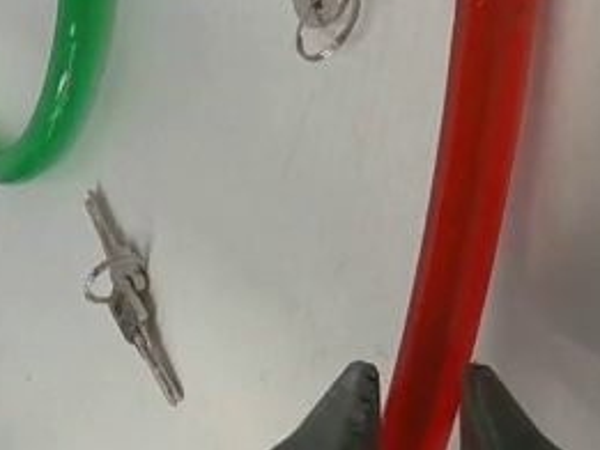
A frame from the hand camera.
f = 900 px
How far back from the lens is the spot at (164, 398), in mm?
About 277 millimeters
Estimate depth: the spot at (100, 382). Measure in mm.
About 314 millimeters
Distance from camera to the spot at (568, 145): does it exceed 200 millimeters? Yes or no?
No
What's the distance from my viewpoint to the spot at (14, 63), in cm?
About 33.5 centimeters
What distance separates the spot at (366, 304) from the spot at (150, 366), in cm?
About 10.3 centimeters
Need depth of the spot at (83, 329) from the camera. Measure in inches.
About 12.5 inches
